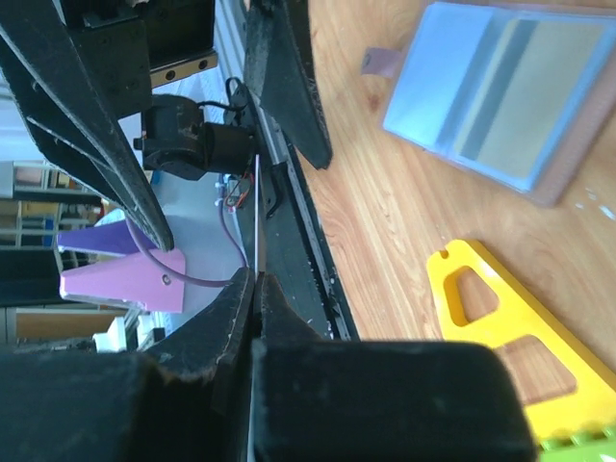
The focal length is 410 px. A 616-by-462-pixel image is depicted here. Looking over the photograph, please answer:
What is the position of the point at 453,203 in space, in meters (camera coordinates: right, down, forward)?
(0.102, -0.019, 0.300)

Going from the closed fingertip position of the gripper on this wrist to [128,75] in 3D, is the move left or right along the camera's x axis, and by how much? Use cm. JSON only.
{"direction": "left", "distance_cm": 6.4}

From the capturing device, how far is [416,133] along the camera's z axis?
0.315m

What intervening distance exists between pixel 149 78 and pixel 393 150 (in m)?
0.212

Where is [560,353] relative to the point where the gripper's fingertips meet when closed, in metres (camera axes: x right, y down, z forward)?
(0.151, 0.047, 0.080)

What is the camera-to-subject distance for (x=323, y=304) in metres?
0.418

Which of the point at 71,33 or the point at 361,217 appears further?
the point at 361,217

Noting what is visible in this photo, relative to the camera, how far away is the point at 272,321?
0.095m

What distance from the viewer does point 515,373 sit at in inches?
10.33

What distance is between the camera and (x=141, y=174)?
0.155m

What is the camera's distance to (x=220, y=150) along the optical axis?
48.9cm

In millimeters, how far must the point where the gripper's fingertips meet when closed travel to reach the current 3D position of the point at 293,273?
314

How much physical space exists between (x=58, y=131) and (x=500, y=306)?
25.1cm

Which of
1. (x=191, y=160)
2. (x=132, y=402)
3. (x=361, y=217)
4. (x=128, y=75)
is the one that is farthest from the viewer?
(x=191, y=160)

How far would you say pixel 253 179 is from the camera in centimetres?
52.6

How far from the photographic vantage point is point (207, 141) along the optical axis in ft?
1.567

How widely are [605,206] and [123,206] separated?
241mm

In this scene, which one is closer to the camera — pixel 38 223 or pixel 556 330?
pixel 556 330

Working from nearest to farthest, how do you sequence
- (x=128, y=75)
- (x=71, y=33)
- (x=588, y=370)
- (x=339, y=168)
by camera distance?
(x=71, y=33) < (x=128, y=75) < (x=588, y=370) < (x=339, y=168)

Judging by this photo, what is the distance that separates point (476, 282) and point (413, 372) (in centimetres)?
27.0

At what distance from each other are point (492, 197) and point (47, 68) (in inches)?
10.05

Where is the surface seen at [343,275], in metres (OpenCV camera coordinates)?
(0.032, 0.042, 0.393)

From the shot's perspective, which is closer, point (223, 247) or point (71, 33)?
point (71, 33)

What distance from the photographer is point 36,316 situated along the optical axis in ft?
11.671

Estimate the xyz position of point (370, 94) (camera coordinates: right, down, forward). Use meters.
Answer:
(0.054, -0.121, 0.370)

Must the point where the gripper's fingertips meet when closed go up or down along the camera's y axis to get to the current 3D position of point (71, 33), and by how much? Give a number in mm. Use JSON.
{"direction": "up", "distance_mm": 95}

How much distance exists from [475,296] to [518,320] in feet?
0.127
